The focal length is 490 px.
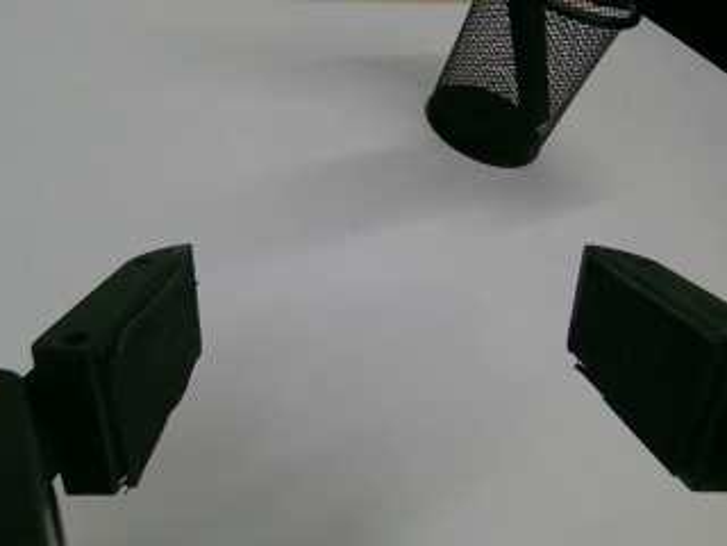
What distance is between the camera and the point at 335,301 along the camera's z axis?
21.6cm

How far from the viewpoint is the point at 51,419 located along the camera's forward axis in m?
0.07

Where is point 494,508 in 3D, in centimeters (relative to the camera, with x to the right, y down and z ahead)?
(4.7, 8.6, 17.9)

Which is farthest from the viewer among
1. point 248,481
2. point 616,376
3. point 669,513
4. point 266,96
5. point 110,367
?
point 266,96

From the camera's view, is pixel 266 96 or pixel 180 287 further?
pixel 266 96

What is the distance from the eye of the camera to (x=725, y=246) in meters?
0.33

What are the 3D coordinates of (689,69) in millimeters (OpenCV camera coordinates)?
(354, -221, 538)

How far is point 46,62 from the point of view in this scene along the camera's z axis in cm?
25.9

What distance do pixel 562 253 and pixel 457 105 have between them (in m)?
0.11

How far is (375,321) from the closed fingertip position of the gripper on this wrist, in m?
0.11

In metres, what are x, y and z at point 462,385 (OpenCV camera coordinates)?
(0.041, 0.047, 0.208)

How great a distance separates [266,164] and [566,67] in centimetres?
16.9

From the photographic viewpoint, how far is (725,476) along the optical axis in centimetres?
7.3

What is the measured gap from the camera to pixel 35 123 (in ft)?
0.75

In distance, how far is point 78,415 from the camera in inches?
2.67

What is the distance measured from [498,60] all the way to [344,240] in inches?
5.32

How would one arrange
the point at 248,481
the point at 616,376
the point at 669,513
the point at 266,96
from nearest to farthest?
1. the point at 616,376
2. the point at 248,481
3. the point at 669,513
4. the point at 266,96

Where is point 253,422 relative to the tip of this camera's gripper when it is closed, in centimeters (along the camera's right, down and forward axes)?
(-4.7, 5.1, 6.2)

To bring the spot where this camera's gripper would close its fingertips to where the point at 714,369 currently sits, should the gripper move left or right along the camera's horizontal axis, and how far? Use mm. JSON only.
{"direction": "right", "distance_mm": 42}

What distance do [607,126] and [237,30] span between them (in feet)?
0.96

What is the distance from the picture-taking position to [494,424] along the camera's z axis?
201mm

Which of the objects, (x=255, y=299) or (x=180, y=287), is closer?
(x=180, y=287)

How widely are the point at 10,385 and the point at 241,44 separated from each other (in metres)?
0.31

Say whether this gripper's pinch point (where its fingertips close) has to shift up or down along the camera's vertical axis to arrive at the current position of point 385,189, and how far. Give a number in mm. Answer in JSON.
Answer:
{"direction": "up", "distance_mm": 48}

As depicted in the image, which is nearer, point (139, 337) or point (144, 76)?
point (139, 337)

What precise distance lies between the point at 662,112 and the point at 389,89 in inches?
10.64

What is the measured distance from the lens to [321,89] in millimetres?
316
